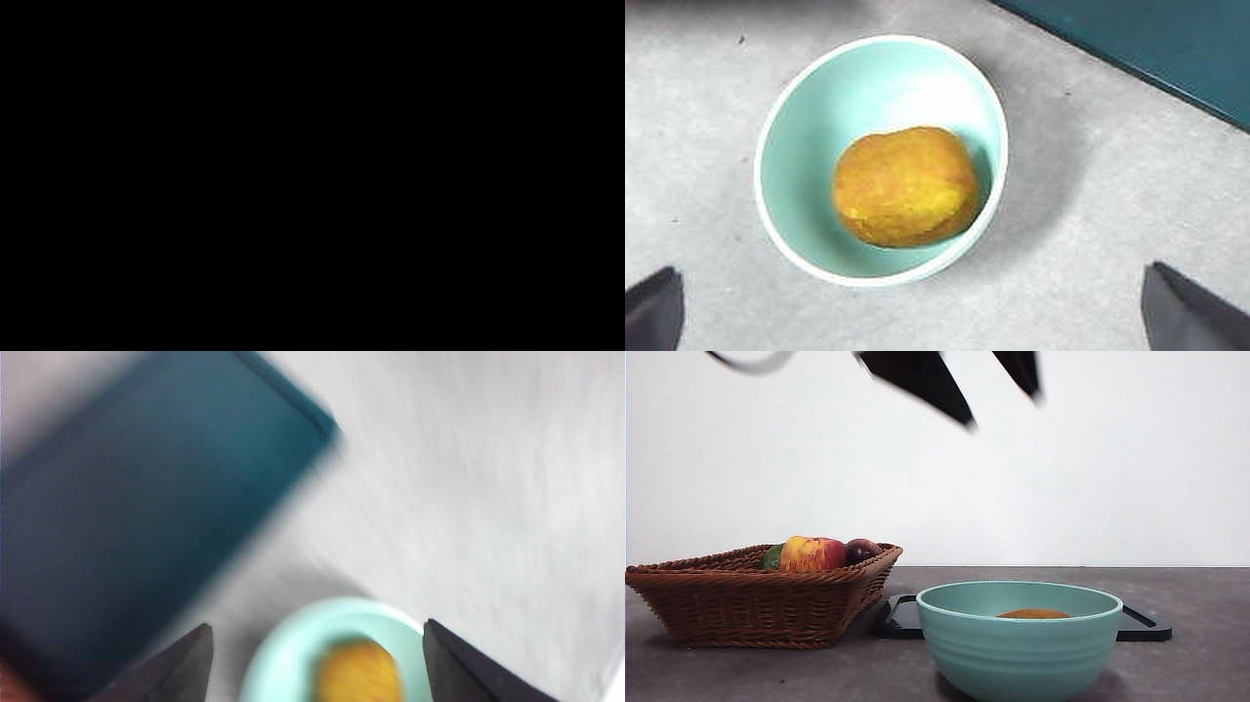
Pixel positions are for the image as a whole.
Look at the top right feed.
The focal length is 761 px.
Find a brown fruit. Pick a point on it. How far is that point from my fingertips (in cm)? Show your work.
Where the fingertips would meet: at (919, 290), depth ≈ 12.3 cm
Brown fruit: at (906, 189), depth ≈ 34.6 cm
Forward = object depth - fingertip depth = 34.6 - 12.3 = 22.3 cm
Right of the fingertips ≈ -0.4 cm
Down from the fingertips ≈ 0.8 cm
Straight-line distance = √(forward² + right² + down²) = √(22.3² + (-0.4)² + 0.8²) = 22.3 cm
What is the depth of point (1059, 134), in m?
0.386
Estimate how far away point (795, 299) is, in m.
0.389
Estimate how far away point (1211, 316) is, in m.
0.101
